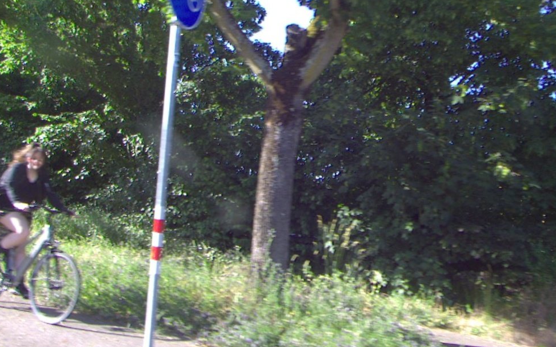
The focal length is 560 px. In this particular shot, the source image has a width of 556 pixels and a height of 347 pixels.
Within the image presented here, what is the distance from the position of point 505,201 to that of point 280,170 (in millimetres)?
5239

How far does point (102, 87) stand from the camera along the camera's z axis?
593 inches

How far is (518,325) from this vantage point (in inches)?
301

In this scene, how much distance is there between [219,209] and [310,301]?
5481 millimetres

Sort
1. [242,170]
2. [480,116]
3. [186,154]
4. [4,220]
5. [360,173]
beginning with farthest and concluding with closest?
[186,154] > [242,170] > [360,173] > [480,116] > [4,220]

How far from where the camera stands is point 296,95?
6960 millimetres

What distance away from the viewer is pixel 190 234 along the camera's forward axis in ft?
38.9

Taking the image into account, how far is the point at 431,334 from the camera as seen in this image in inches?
273

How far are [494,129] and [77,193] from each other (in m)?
13.5

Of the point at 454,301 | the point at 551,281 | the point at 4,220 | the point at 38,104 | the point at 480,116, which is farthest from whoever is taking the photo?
the point at 38,104

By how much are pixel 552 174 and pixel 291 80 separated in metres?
6.43

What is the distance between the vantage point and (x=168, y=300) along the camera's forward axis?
6532 mm

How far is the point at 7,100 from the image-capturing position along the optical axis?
17.8 m

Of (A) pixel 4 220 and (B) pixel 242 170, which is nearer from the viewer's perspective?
(A) pixel 4 220

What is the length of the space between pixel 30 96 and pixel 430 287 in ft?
54.9

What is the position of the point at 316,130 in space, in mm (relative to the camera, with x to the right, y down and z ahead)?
(843, -874, 12203)

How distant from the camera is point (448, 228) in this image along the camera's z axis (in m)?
9.70

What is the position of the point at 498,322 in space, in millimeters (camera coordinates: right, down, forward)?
(3328, 2171, 8262)

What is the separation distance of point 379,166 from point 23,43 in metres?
12.7

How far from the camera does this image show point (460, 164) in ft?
29.8

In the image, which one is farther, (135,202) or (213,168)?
(135,202)

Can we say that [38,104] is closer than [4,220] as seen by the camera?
No

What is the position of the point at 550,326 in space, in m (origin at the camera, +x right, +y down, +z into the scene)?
(4.06, 2.19, 8.10)
